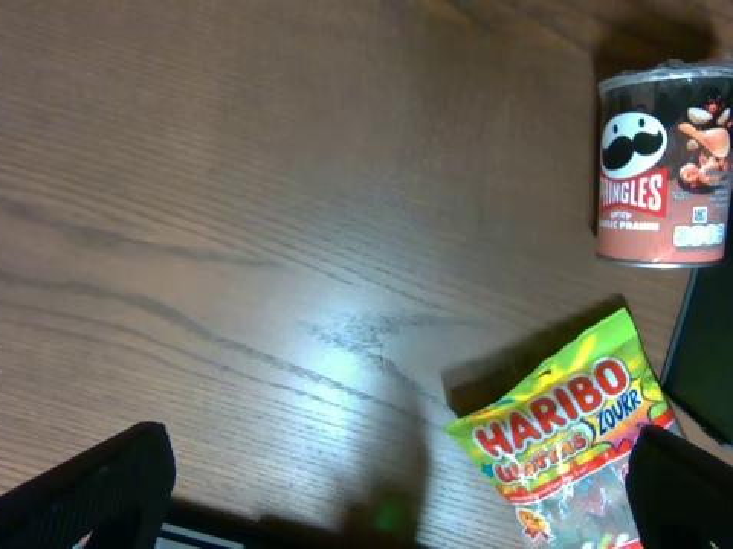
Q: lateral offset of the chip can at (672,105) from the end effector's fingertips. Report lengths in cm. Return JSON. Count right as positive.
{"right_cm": 14}
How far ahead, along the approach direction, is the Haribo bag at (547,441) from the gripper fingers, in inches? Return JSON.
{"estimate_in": 7}
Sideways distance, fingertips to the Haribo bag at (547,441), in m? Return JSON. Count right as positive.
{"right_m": 0.10}
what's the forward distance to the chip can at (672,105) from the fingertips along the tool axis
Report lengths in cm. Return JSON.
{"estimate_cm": 19}
